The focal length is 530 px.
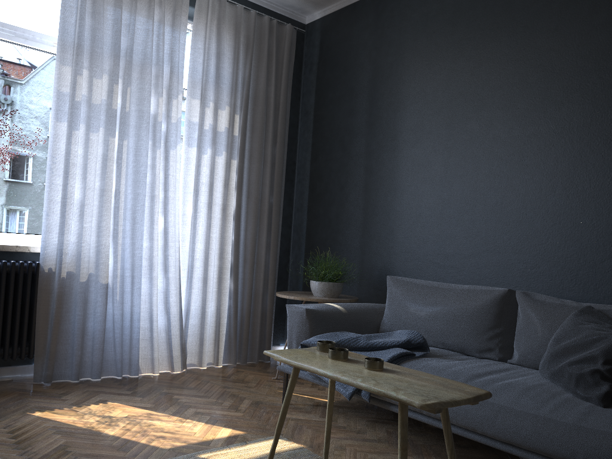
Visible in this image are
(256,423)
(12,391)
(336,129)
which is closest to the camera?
(256,423)

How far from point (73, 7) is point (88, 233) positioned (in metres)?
1.43

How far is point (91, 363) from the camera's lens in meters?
3.43

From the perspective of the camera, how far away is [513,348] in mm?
2778

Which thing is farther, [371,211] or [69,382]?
[371,211]

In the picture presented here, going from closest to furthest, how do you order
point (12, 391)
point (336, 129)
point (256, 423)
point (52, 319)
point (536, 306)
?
1. point (536, 306)
2. point (256, 423)
3. point (12, 391)
4. point (52, 319)
5. point (336, 129)

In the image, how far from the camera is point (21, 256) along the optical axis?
3.34 meters

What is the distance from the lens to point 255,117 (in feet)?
13.8

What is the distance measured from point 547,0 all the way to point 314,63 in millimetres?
2077

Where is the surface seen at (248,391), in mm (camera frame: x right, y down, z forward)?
(-368, 981, 3380)

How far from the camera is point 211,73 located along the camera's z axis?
392 cm

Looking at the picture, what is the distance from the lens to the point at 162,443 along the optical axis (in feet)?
7.95

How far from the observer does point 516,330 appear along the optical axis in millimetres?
2691

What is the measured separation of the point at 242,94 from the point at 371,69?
1014mm

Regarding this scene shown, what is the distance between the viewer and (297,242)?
4.63m

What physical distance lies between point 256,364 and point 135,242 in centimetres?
138

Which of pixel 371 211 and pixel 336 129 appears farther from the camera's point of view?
pixel 336 129

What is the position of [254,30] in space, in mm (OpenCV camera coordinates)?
(-404, -1625, 4144)

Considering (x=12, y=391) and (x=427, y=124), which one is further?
(x=427, y=124)

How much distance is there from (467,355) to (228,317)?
6.29ft

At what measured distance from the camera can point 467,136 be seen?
3.37 m

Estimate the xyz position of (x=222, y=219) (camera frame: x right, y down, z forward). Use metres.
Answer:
(-0.64, -0.14, 4.05)

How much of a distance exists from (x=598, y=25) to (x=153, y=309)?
316cm
